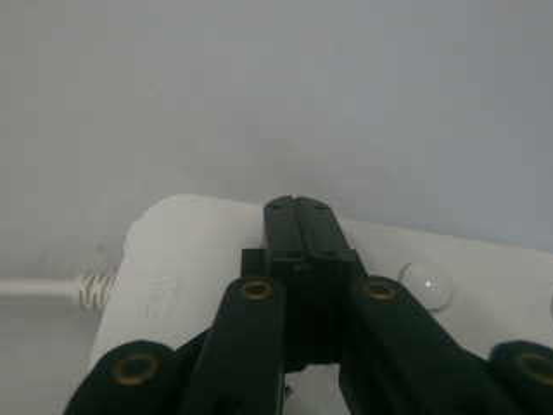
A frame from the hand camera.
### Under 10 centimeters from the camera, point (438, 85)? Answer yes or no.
No

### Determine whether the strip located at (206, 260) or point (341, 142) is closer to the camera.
It's the strip located at (206, 260).

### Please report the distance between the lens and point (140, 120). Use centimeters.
Approximately 16.5 centimeters.

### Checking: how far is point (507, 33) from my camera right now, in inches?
I'd say 7.7 inches.

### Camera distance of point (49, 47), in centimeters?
18.2 centimeters, roughly.

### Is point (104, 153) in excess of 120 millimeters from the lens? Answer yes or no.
Yes

